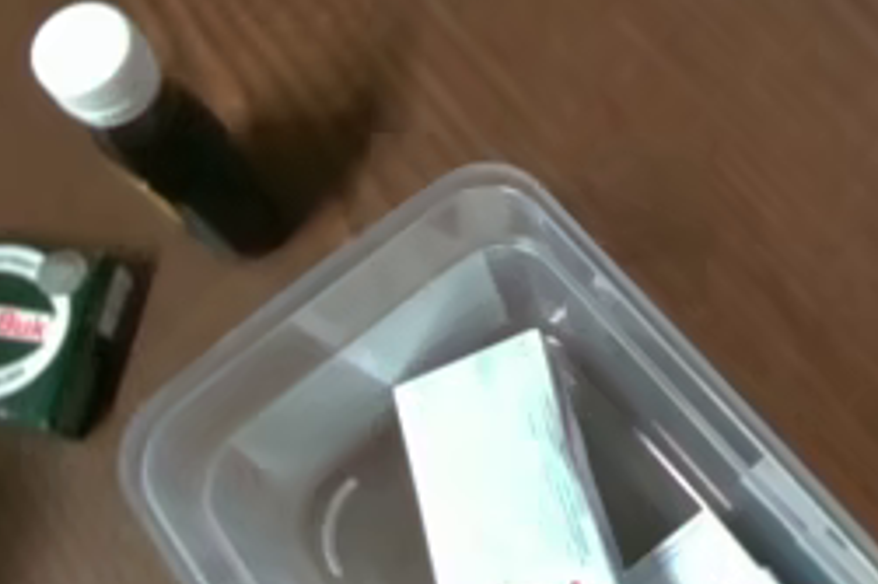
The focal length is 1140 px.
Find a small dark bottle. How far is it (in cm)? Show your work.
Location: (148, 120)
Opposite edges: (128, 168), (195, 102)
Size in pixels = sqrt((195 - 128)^2 + (168 - 102)^2) = 94 px
True size: about 2.8 cm
Distance = focal length * true size / size in pixels = 1140 * 2.8 / 94 = 34.0 cm
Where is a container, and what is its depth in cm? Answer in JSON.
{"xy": [264, 466], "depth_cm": 34.5}
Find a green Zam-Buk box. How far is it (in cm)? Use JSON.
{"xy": [8, 344], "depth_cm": 37.9}
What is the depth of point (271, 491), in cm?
36.2
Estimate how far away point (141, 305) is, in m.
0.41
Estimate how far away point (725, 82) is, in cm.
42.0
